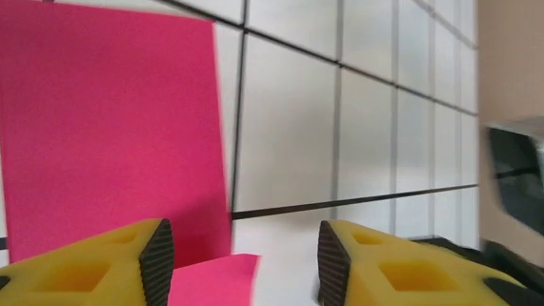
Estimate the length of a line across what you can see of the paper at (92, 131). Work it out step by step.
Physical size ~ 9.5 cm
Edges: (0, 139), (218, 121)
Apparent size = sqrt((218 - 0)**2 + (139 - 121)**2) = 219 px
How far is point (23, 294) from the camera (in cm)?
6.1
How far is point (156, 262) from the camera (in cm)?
8.7
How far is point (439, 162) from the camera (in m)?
0.425
